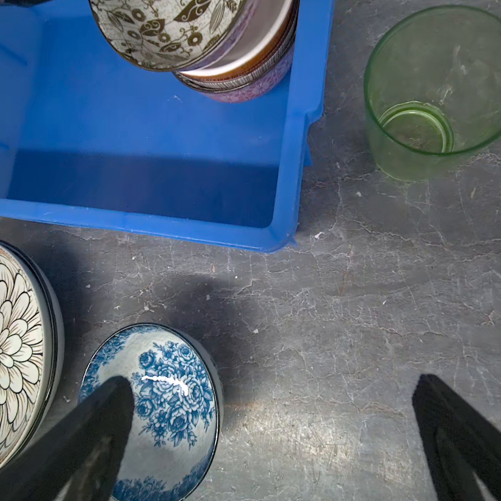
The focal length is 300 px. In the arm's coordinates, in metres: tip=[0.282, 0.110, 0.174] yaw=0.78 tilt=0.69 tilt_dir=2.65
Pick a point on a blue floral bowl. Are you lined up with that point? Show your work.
Blue floral bowl: pixel (167, 367)
Going straight down, the gripper lands at: (317, 327)
Offset right in the image ≈ -0.130 m
Offset up in the image ≈ -0.033 m
Image right, in the arm's axes = (cos(yaw), sin(yaw)) = (cos(0.78), sin(0.78)) = (0.711, 0.703)
Image up, in the arm's axes = (-sin(yaw), cos(yaw)) = (-0.703, 0.711)
Move = offset right × image right + offset up × image up = -0.130 × (0.711, 0.703) + (-0.033) × (-0.703, 0.711) = (-0.069, -0.115) m
Target = tip + move = (0.282, 0.110) + (-0.069, -0.115) = (0.213, -0.005) m
Distance to move = √((-0.069)² + (-0.115)²) = 0.134 m
Lined up (within 0.02 m)? 0.134 ≥ 0.02, so no
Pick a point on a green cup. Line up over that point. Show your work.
Green cup: pixel (418, 122)
Going straight down, the gripper lands at: (317, 327)
Offset right in the image ≈ 0.090 m
Offset up in the image ≈ 0.156 m
Image right, in the arm's axes = (cos(yaw), sin(yaw)) = (cos(0.78), sin(0.78)) = (0.711, 0.703)
Image up, in the arm's axes = (-sin(yaw), cos(yaw)) = (-0.703, 0.711)
Move = offset right × image right + offset up × image up = 0.090 × (0.711, 0.703) + 0.156 × (-0.703, 0.711) = (-0.046, 0.174) m
Target = tip + move = (0.282, 0.110) + (-0.046, 0.174) = (0.236, 0.284) m
Distance to move = √((-0.046)² + 0.174²) = 0.180 m
Lined up already (within 0.02 m)? 0.180 ≥ 0.02, so no
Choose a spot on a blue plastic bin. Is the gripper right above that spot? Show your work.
Blue plastic bin: pixel (35, 129)
Going straight down, the gripper lands at: (317, 327)
Offset right in the image ≈ -0.313 m
Offset up in the image ≈ 0.198 m
Image right, in the arm's axes = (cos(yaw), sin(yaw)) = (cos(0.78), sin(0.78)) = (0.711, 0.703)
Image up, in the arm's axes = (-sin(yaw), cos(yaw)) = (-0.703, 0.711)
Move = offset right × image right + offset up × image up = -0.313 × (0.711, 0.703) + 0.198 × (-0.703, 0.711) = (-0.362, -0.079) m
Target = tip + move = (0.282, 0.110) + (-0.362, -0.079) = (-0.080, 0.031) m
Distance to move = √((-0.362)² + (-0.079)²) = 0.371 m
Lined up (within 0.02 m)? 0.371 ≥ 0.02, so no
